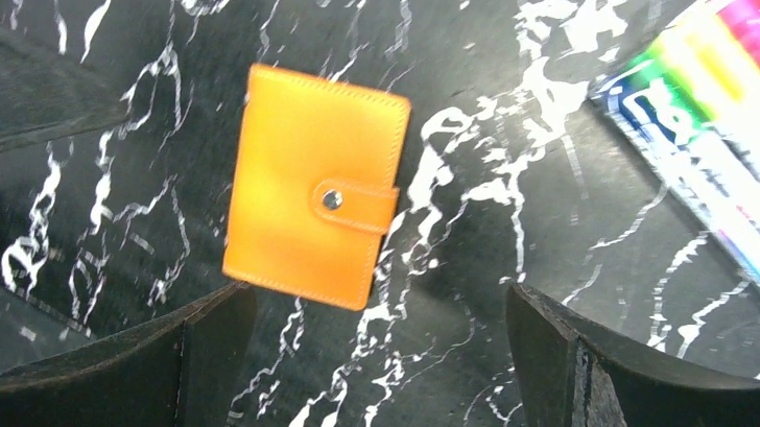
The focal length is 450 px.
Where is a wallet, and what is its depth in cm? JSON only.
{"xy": [324, 127], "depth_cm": 20.9}
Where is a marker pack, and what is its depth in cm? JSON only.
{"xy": [720, 99], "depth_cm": 17.6}
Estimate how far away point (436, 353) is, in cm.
23.4
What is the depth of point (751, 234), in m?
0.185
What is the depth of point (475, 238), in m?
0.220
